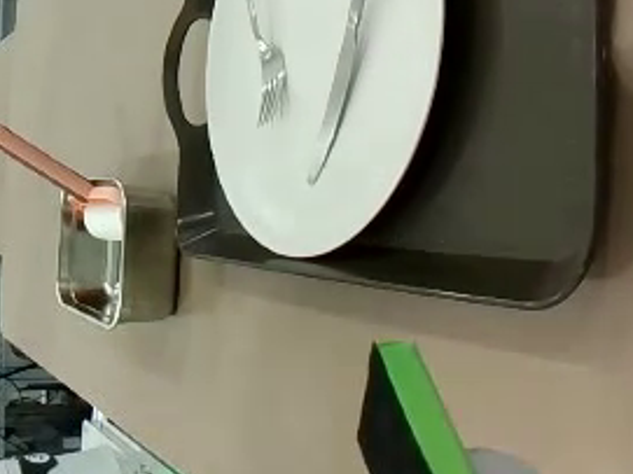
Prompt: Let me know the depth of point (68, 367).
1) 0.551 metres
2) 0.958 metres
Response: 2

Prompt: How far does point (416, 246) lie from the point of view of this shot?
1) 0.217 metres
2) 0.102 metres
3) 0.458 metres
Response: 3

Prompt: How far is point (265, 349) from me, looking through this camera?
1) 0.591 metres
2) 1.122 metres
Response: 1

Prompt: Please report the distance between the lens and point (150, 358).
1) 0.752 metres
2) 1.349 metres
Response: 1

